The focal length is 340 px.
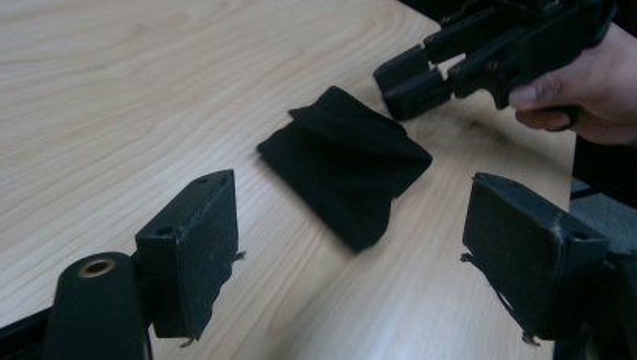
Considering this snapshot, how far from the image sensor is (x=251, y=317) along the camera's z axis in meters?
0.151

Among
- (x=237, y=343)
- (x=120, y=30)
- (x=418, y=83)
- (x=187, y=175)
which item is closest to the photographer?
(x=237, y=343)

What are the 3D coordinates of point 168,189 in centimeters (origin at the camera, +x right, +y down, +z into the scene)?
(-8.0, 0.5, 18.1)

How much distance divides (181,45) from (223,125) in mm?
93

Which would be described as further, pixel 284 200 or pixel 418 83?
pixel 418 83

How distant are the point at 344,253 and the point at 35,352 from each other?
14.4 centimetres

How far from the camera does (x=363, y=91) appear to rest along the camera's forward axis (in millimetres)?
292

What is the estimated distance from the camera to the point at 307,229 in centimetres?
18.8

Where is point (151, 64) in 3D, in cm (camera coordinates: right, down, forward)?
(-11.9, -8.2, 24.2)

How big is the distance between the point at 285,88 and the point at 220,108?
0.058 metres

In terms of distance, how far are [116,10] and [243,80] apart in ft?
0.404

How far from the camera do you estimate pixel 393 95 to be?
0.732 ft

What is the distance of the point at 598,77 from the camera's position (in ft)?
0.671

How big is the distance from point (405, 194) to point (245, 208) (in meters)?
0.106

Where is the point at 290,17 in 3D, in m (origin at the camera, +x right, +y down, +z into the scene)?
(-0.028, -0.164, 0.342)

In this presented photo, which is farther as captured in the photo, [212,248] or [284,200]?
[284,200]

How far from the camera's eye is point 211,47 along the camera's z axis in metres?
0.273

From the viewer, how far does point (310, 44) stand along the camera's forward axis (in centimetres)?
31.8

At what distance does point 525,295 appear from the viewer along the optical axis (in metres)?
0.076

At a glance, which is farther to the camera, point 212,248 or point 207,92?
point 207,92

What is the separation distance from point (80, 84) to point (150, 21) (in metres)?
0.095

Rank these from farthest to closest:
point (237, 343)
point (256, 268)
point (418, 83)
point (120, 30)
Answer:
point (120, 30), point (418, 83), point (256, 268), point (237, 343)

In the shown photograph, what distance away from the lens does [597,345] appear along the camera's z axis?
0.064m
